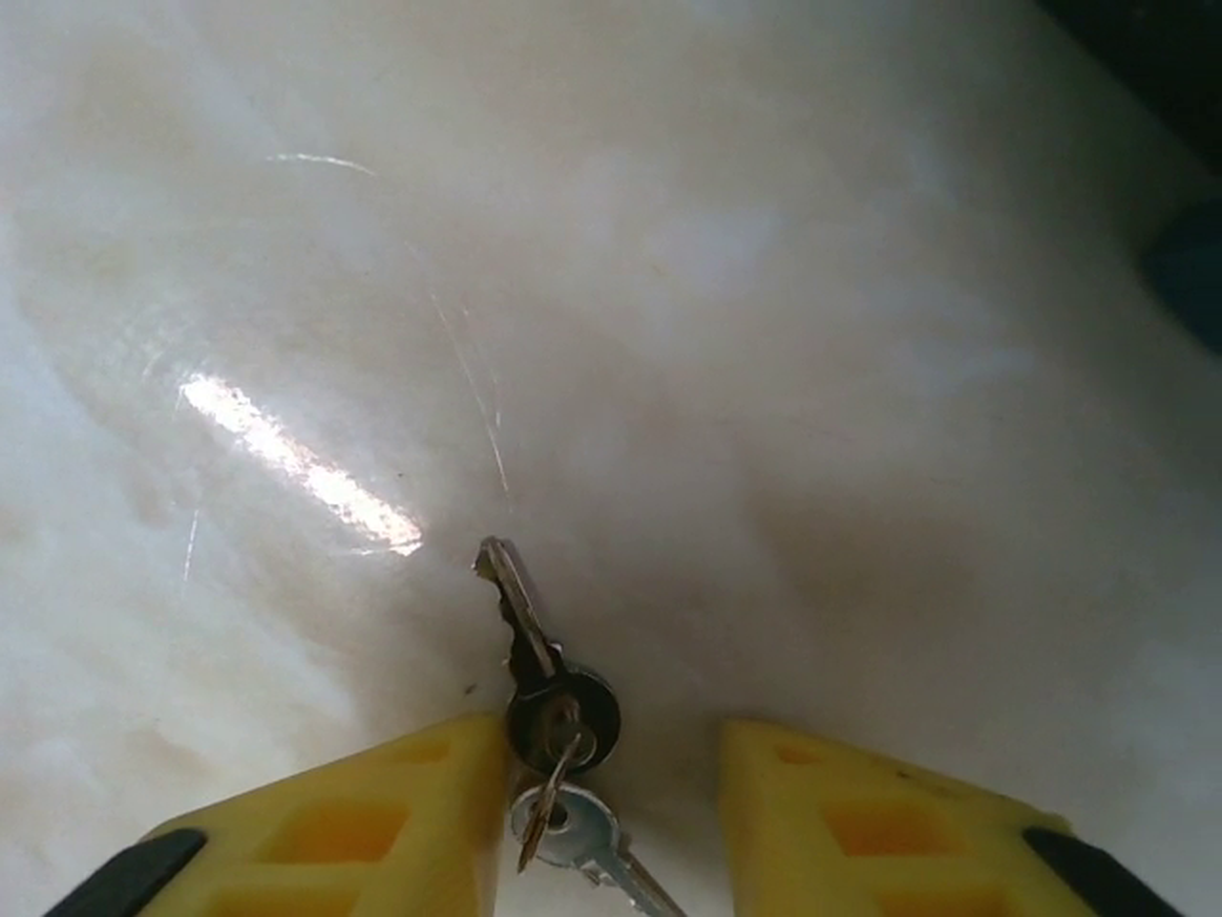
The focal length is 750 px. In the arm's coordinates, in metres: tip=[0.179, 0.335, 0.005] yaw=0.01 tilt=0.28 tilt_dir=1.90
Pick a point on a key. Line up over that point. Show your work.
Key: pixel (583, 839)
Spot straight below the gripper: (616, 750)
Offset right in the picture ~ -0.004 m
Offset up in the picture ~ -0.012 m
Picture right, in the arm's axes = (cos(yaw), sin(yaw)) = (cos(0.01), sin(0.01)) = (1.000, 0.010)
Picture up, in the arm's axes = (-sin(yaw), cos(yaw)) = (-0.010, 1.000)
Move = offset right * picture right + offset up * picture up = -0.004 * (1.000, 0.010) + (-0.012) * (-0.010, 1.000) = (-0.004, -0.012) m
Goal = tip + move = (0.179, 0.335) + (-0.004, -0.012) = (0.175, 0.323) m
Distance to move = sqrt((-0.004)**2 + (-0.012)**2) = 0.013 m
Lined up already (within 0.02 m)? 0.013 < 0.02, so yes
